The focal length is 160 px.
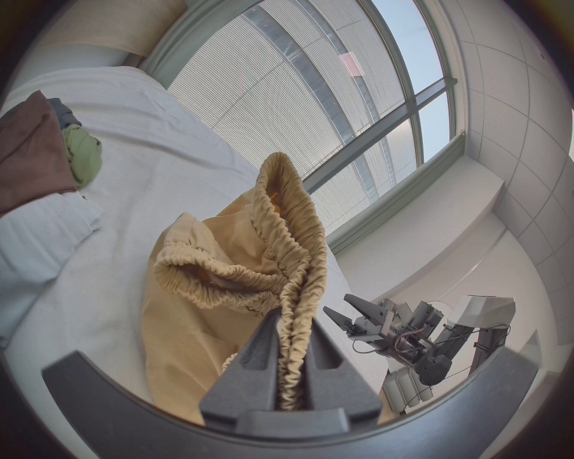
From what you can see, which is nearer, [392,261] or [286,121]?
[286,121]

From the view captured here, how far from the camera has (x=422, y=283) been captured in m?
1.829

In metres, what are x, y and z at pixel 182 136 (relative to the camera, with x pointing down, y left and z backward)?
(-0.352, 0.391, -0.457)

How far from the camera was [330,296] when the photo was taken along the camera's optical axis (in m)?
0.648

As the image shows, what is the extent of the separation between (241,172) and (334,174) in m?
0.943

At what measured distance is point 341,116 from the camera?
1091 millimetres

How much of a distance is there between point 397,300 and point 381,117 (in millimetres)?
2427

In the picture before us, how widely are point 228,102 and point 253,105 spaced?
17.8 cm

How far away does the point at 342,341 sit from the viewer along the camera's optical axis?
1.521ft

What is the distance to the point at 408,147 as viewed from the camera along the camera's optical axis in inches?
54.30

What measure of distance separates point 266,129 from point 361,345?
145.8 centimetres

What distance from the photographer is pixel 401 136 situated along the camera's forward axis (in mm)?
1264

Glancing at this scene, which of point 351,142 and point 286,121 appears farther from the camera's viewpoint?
point 351,142

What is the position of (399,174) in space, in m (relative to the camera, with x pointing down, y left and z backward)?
(-0.680, -1.367, -1.573)

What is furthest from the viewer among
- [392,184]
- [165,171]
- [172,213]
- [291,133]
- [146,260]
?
[392,184]

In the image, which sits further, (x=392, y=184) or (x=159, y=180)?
(x=392, y=184)

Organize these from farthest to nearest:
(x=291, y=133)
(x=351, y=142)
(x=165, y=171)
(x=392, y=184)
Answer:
(x=392, y=184), (x=351, y=142), (x=291, y=133), (x=165, y=171)

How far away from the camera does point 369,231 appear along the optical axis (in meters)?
1.906

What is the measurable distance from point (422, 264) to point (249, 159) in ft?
7.073

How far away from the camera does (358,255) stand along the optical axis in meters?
1.906

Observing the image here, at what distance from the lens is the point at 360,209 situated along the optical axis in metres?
1.772

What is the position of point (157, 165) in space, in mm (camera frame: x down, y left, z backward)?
(-154, 313, -288)

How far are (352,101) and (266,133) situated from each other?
0.793 meters
